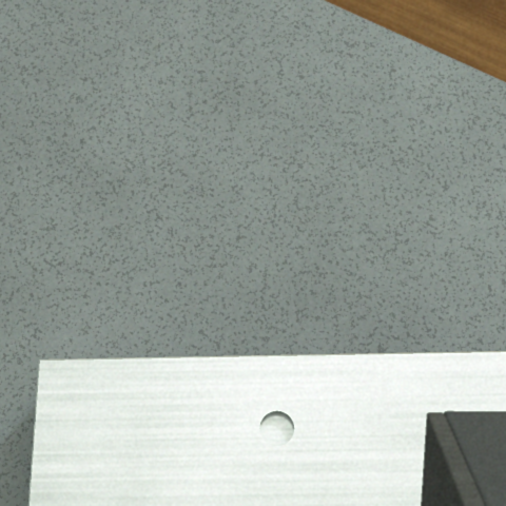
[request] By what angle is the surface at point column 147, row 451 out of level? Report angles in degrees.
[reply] 0 degrees
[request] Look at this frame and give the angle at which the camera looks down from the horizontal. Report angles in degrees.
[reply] 70 degrees
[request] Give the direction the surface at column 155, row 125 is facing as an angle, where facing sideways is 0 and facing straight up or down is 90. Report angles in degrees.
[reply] 90 degrees
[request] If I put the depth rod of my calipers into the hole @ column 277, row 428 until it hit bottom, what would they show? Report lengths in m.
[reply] 0.004 m
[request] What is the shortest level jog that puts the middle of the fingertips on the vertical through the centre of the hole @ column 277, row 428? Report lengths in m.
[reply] 0.026 m
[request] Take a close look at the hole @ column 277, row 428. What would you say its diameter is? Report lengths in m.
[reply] 0.010 m
